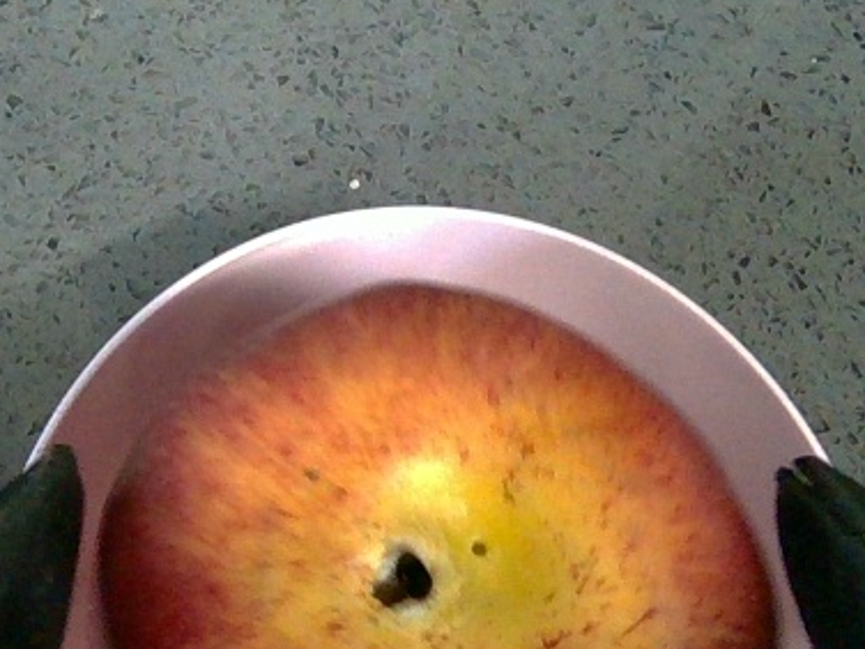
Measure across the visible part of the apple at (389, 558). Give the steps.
Real span ≈ 6.5 cm
Opposite edges: (97, 558), (760, 558)
Apparent span = 760 - 97 = 663 px
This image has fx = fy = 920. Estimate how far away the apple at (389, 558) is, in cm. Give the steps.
Distance = focal length × real span / apparent span = 920 × 6.5 / 663 = 9.0 cm
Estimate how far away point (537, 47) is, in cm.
21.1
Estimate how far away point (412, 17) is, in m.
0.212
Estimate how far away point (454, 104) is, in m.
0.203
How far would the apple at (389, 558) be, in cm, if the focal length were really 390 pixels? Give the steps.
Distance = focal length × real span / apparent span = 390 × 6.5 / 663 = 3.8 cm
